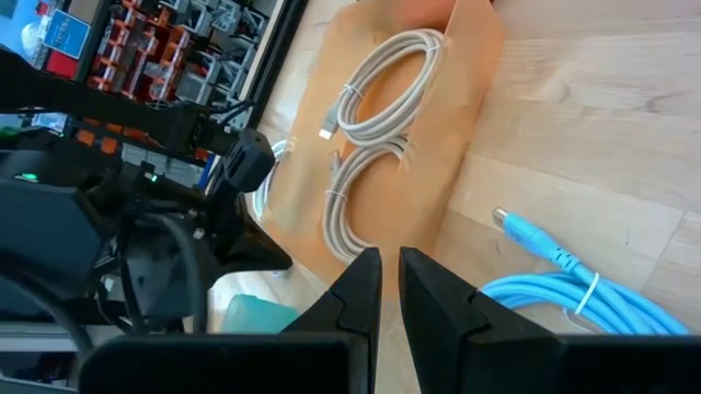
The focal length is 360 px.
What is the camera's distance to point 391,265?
0.852 feet

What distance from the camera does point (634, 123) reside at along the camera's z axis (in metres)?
0.20

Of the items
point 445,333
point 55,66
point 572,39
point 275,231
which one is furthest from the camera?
point 55,66

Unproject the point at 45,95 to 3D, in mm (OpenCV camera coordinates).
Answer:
(-371, -126, 426)

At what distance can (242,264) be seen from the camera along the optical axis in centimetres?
31.2

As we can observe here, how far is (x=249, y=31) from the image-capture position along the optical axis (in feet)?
6.92

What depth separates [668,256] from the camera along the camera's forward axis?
174 millimetres

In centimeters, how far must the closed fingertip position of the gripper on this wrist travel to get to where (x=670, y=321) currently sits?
15.0

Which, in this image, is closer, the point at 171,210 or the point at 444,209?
the point at 171,210

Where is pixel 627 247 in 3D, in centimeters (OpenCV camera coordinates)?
(14.6, 2.6, 18.7)

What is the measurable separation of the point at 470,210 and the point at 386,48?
20.1cm

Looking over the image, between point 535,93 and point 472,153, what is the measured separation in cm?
6.0

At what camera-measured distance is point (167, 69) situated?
2024mm

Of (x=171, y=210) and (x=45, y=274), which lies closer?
(x=45, y=274)

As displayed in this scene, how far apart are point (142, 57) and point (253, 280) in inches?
78.67

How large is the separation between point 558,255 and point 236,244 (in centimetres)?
23.1

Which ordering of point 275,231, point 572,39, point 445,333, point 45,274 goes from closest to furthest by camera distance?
point 445,333
point 45,274
point 572,39
point 275,231

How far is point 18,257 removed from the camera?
0.544 ft

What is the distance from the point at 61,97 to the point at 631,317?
1.963ft

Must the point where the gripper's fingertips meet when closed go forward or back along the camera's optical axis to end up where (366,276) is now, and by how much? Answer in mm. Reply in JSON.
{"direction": "back", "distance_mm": 27}

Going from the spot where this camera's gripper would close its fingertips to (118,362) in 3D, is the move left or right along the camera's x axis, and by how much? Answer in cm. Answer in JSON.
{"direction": "left", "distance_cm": 3.4}

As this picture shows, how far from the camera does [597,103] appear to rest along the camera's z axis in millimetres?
218

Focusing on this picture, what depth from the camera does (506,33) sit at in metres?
0.28

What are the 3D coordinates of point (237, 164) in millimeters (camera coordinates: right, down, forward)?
(-86, -26, 266)

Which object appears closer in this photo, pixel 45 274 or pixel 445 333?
pixel 445 333

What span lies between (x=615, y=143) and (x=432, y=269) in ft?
0.61

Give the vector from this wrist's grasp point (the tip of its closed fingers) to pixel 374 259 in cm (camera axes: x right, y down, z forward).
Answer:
(-0.5, -0.3, -1.5)
